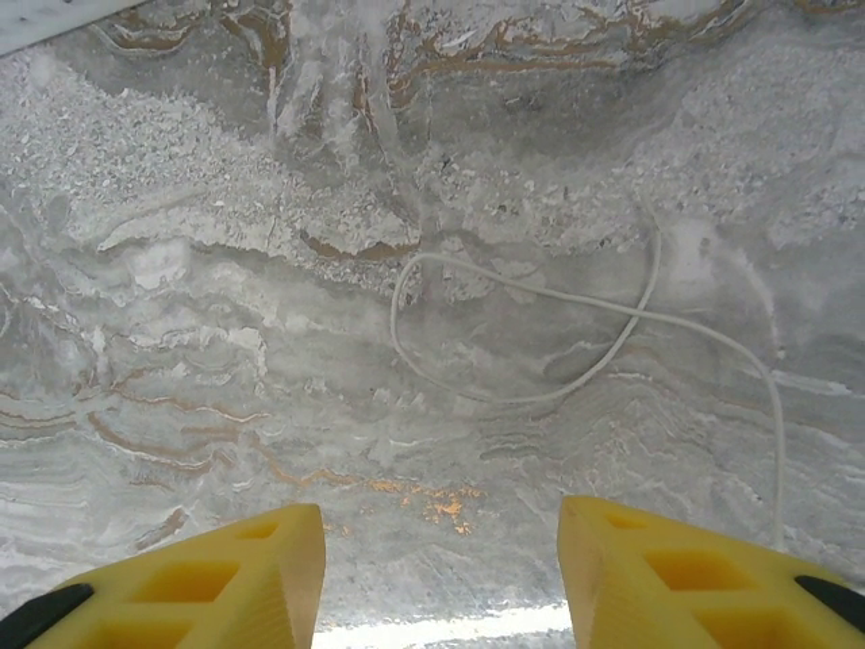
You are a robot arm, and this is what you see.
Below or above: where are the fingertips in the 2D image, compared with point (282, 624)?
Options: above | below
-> above
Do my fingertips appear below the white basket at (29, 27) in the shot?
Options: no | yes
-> yes
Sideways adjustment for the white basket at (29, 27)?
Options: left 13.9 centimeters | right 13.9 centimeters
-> left 13.9 centimeters
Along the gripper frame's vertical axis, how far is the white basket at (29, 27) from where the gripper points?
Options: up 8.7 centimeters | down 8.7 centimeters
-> up 8.7 centimeters
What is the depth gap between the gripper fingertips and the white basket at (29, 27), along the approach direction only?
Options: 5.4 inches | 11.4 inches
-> 5.4 inches
